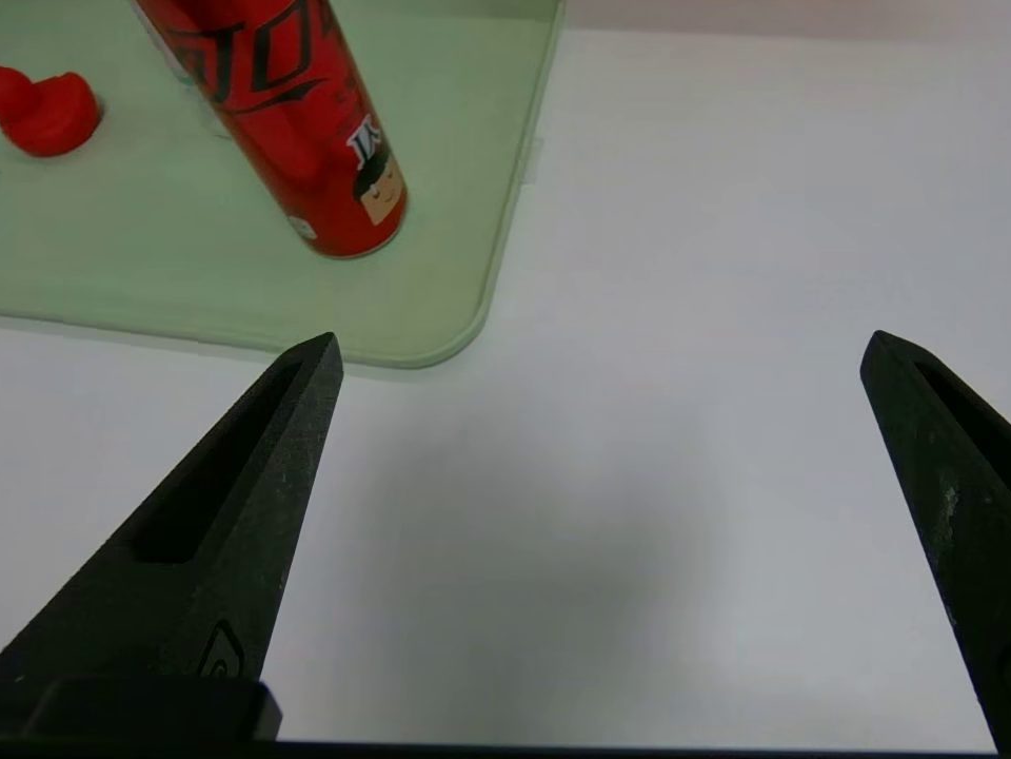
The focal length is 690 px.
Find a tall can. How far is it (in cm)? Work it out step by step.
Pixel: (281, 116)
Opposite edges: (234, 140), (350, 53)
Size in the image = √((350 - 234)² + (140 - 53)²) = 145 px
Actual size ≈ 5.3 cm
Distance = focal length × actual size / size in the image = 690 × 5.3 / 145 = 25.2 cm
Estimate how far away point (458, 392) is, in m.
0.288
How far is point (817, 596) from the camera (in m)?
0.242
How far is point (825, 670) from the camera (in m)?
0.231
